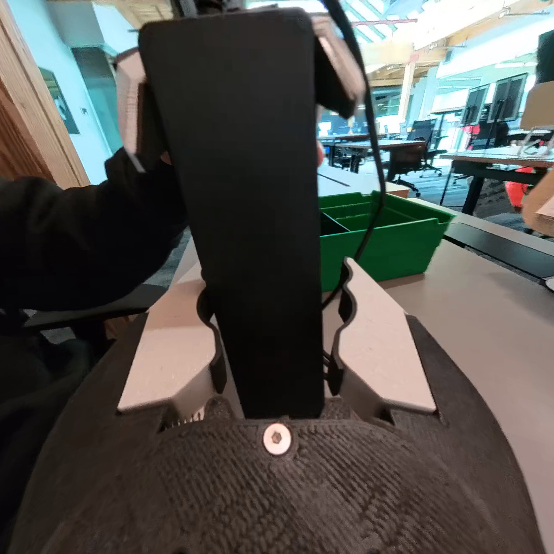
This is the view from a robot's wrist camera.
[request] the depth at the spot at 477,403? Tell me briefly.
[reply] That's 6.0 cm.
[request] Camera-to-spot at 458,114 range? Tell me briefly.
[reply] Approximately 454.0 cm.
[request] depth from camera for the spot at 169,15
Tell me briefly.
[reply] About 415.4 cm from the camera.
[request] whats closer to the camera the spot at 505,365 or the spot at 221,299
Tell me briefly.
[reply] Should be the spot at 221,299.
[request] Which of these two is further from the camera: the spot at 350,291, the spot at 6,510? Tell me briefly.
[reply] Farther: the spot at 6,510
[request] Could you tell me how far apart the spot at 221,299 and the spot at 6,510 really are? Tell me briefly.
[reply] 27.7 cm or so.
